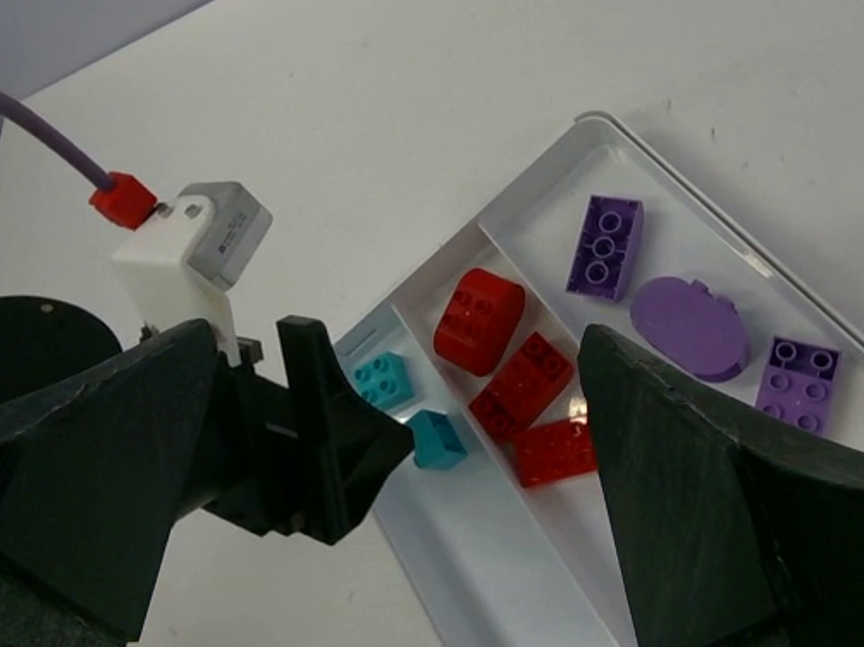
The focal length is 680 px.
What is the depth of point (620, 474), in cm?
11.8
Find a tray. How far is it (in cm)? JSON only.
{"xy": [510, 565], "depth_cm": 39.4}
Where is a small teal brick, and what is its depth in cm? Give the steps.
Location: (441, 449)
Opposite edges: (416, 414), (447, 468)
Apparent size = sqrt((447 - 416)**2 + (468 - 414)**2) = 62 px
Actual size ~ 3.8 cm
Distance = focal length * actual size / apparent size = 680 * 3.8 / 62 = 41.7 cm
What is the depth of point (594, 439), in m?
0.137
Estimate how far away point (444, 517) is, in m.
0.423
